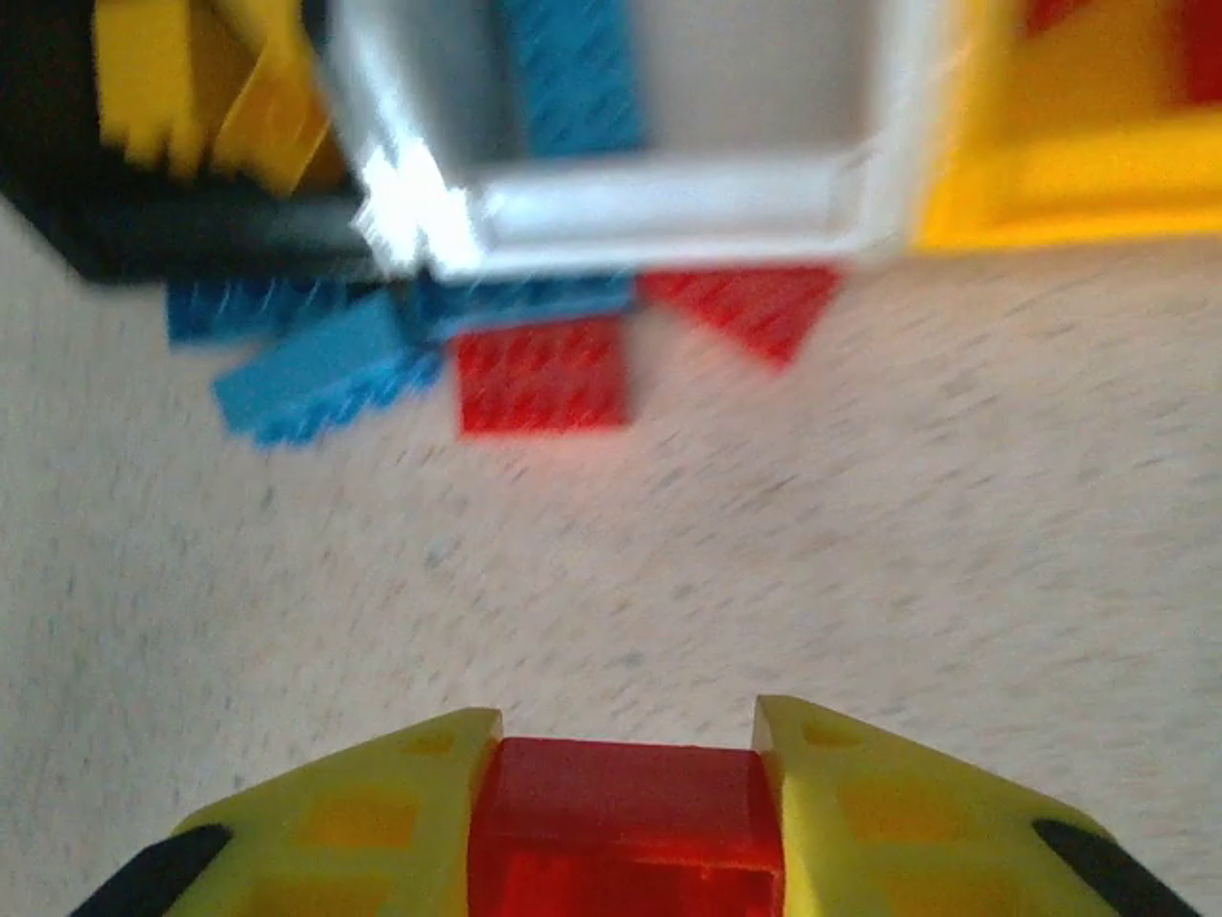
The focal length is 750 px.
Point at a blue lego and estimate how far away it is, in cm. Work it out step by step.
Pixel: (363, 358)
Edge pixels: (229, 431), (420, 331)
Size in pixels = √((420 - 229)² + (431 - 331)²) = 216 px
Actual size ≈ 6.6 cm
Depth = focal length × actual size / size in pixels = 750 × 6.6 / 216 = 22.9 cm
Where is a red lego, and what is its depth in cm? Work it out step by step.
Pixel: (541, 377)
Edge pixels: (460, 390), (626, 370)
Size in pixels = √((626 - 460)² + (390 - 370)²) = 167 px
Actual size ≈ 4.9 cm
Depth = focal length × actual size / size in pixels = 750 × 4.9 / 167 = 22.0 cm
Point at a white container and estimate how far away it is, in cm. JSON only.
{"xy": [787, 106], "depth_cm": 20.8}
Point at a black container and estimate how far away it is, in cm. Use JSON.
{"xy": [125, 224], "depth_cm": 21.1}
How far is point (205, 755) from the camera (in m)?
0.270
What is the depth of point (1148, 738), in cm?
20.0
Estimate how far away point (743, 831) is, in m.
0.066
